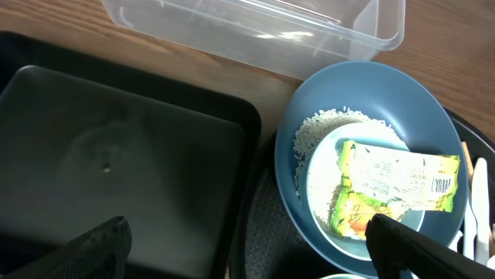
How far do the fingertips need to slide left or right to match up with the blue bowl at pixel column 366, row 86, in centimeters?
right 12.8 cm

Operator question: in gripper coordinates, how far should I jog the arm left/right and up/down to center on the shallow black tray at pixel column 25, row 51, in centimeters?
left 22.5 cm / up 4.2 cm

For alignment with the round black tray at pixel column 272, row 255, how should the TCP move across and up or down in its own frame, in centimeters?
right 2.3 cm / down 13.4 cm

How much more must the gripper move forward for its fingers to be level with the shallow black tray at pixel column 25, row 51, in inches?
about 7.6 in

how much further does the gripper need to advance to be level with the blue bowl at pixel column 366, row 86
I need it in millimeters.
about 200 mm

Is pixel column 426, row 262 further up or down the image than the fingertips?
down

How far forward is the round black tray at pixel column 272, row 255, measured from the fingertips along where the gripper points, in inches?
about 3.9 in

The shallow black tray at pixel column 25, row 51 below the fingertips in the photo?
no

